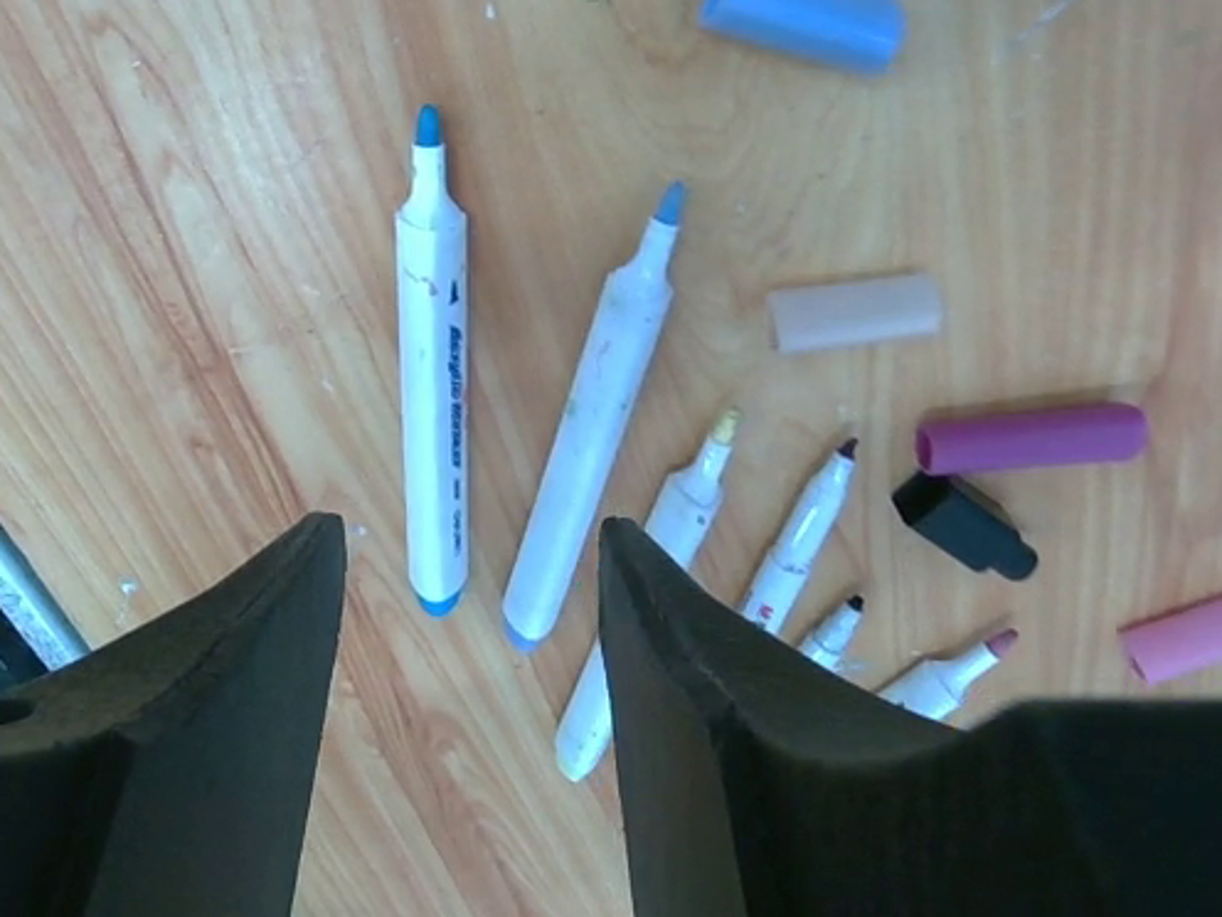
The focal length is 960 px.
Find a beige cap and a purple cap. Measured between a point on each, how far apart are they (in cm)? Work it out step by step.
Beige cap: at (893, 306), depth ≈ 17.7 cm
Purple cap: at (1090, 435), depth ≈ 19.1 cm
Offset in the image plane ≈ 5.1 cm
Depth offset = 19.1 - 17.7 = 1.4 cm
Distance = √(offset in the image plane² + depth offset²) = √(5.1² + 1.4²) = 5.3 cm
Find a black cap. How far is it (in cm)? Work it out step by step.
Location: (947, 511)
Edge pixels: (949, 553), (987, 496)
Apparent span = √((987 - 949)² + (553 - 496)²) = 69 px
True span ≈ 1.4 cm
Depth = focal length × true span / apparent span = 960 × 1.4 / 69 = 19.5 cm
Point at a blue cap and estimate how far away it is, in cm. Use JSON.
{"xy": [767, 3], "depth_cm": 14.8}
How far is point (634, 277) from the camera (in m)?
0.176
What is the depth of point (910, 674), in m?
0.237
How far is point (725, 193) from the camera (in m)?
0.175
